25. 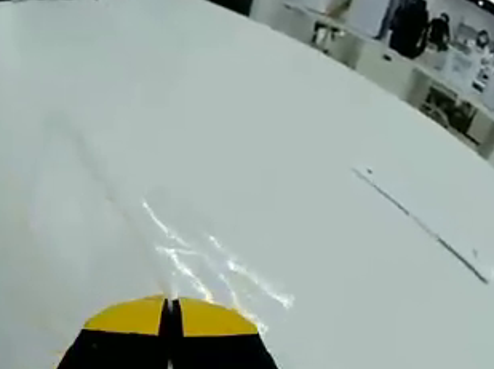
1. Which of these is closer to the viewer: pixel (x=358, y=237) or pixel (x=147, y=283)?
pixel (x=147, y=283)
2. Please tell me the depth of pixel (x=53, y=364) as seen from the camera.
17.3 cm
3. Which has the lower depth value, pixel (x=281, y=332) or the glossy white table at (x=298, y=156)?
pixel (x=281, y=332)
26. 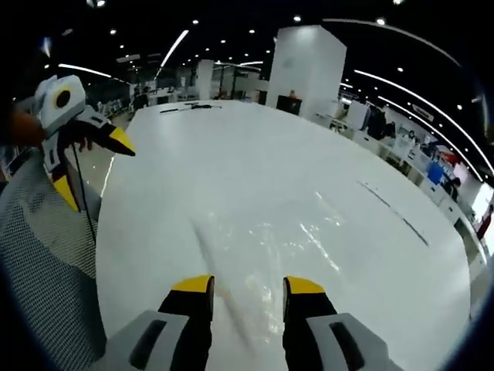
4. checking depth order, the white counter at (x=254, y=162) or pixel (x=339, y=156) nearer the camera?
the white counter at (x=254, y=162)
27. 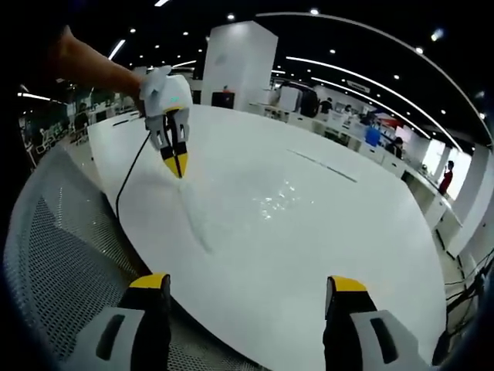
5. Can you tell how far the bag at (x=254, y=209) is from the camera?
30.0 cm
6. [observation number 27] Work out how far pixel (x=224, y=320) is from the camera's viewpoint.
13.9 cm
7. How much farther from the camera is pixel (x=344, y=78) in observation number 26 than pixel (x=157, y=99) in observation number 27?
323.3 cm
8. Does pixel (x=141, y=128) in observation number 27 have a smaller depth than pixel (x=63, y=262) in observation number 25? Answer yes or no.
no
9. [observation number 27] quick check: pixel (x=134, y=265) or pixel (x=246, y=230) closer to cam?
pixel (x=134, y=265)
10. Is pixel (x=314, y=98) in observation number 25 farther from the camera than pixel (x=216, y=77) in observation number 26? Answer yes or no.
no
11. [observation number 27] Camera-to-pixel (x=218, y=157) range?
45.3 cm
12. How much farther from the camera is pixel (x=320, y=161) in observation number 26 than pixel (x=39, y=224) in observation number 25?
19.8 cm
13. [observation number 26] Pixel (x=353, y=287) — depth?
15.1 cm
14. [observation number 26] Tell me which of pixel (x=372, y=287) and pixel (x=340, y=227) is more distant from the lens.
pixel (x=340, y=227)
